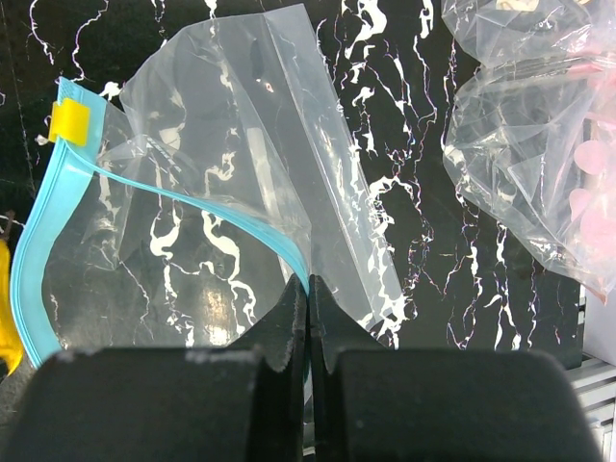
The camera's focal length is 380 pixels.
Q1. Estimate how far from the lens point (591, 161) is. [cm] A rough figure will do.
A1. Measured from the camera, point (591, 161) is 28 centimetres away.

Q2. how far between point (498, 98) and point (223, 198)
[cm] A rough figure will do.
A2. Point (498, 98) and point (223, 198) are 24 centimetres apart.

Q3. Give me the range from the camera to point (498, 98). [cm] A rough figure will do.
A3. The estimated depth of point (498, 98) from the camera is 32 centimetres.

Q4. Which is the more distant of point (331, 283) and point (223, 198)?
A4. Of point (331, 283) and point (223, 198), the more remote from the camera is point (331, 283).

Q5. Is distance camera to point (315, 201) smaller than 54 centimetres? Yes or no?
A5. Yes.

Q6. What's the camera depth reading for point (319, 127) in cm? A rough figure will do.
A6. Seen from the camera, point (319, 127) lies at a depth of 30 centimetres.

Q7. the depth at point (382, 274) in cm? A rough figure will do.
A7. The camera's distance to point (382, 274) comes out to 34 centimetres.

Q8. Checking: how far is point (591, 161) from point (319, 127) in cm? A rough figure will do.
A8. As the crow flies, point (591, 161) to point (319, 127) is 21 centimetres.

